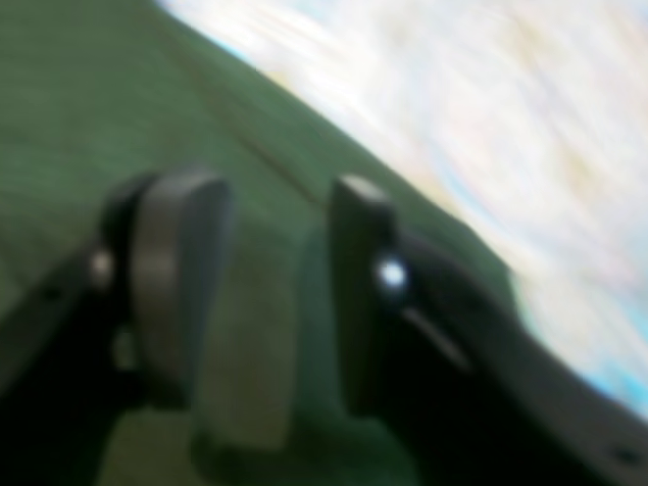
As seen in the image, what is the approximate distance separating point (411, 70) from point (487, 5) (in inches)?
1.37

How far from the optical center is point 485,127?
202 mm

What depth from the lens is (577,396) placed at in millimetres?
66

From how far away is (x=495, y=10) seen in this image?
0.677ft

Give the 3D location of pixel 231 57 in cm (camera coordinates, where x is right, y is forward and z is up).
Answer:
(-3.6, 20.9, 7.0)

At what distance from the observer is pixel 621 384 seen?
0.192 metres

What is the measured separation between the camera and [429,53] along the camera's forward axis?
20.6 centimetres

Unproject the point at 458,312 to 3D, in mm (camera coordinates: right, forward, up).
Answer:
(18, 79, -10)

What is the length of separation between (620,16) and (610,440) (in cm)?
18.8

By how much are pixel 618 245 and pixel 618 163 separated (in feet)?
0.090

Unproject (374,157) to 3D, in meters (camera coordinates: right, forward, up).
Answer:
(0.017, 0.203, 0.030)

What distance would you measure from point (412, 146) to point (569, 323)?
7.9 cm

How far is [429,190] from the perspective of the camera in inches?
7.91

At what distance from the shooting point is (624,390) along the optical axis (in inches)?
7.56

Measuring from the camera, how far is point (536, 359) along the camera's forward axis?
7.2cm

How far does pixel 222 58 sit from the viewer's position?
208 millimetres

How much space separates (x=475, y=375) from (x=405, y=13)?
170mm

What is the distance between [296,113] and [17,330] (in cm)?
14.7
